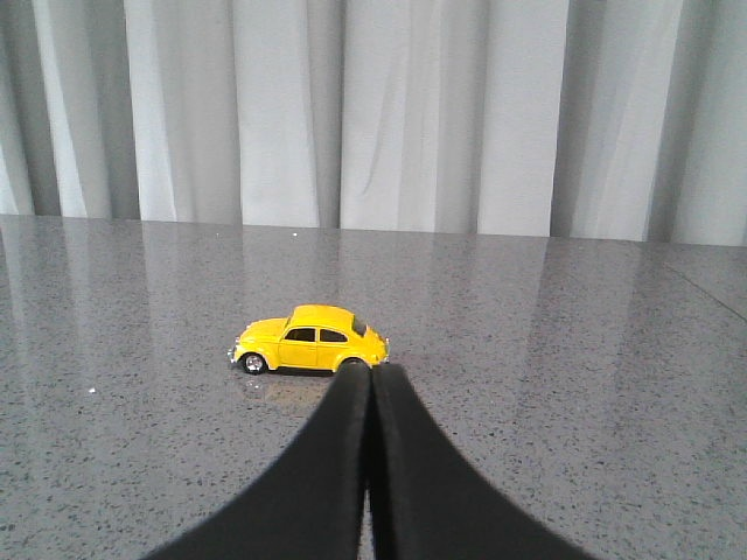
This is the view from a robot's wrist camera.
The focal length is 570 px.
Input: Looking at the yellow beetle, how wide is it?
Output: ~4.4 centimetres
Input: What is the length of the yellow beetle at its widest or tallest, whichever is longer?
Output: ~10.0 centimetres
